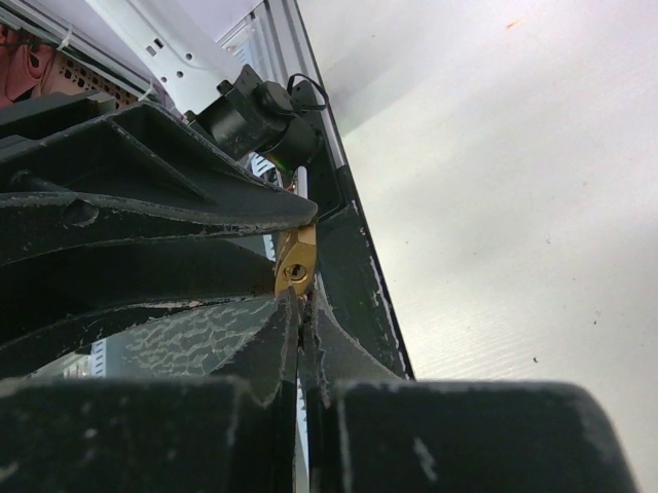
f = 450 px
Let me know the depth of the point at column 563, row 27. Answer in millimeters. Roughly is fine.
407

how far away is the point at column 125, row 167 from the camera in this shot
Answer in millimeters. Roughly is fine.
155

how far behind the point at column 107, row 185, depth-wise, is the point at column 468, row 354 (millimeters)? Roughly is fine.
228

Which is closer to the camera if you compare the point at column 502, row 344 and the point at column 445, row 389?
point at column 445, row 389

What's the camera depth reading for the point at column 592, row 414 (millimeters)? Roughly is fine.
34

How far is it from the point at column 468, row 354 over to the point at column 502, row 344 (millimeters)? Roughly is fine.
29

